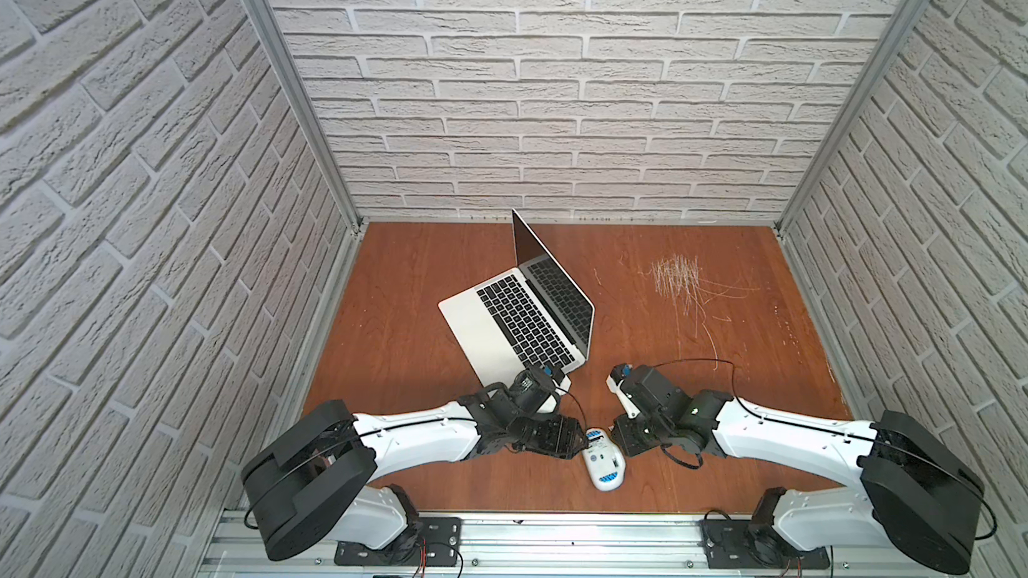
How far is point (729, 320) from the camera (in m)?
1.042
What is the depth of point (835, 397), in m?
0.925
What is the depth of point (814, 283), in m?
1.152
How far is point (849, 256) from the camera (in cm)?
101.2
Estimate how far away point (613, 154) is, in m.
1.112
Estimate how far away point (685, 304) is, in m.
1.069
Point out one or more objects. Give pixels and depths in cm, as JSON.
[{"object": "aluminium front rail frame", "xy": [379, 575], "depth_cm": 73.3}]
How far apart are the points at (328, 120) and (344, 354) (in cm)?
53.2
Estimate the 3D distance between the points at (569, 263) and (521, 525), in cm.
59.2
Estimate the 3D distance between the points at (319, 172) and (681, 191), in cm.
91.2
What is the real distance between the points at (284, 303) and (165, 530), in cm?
42.4
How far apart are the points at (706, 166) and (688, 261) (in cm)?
24.2
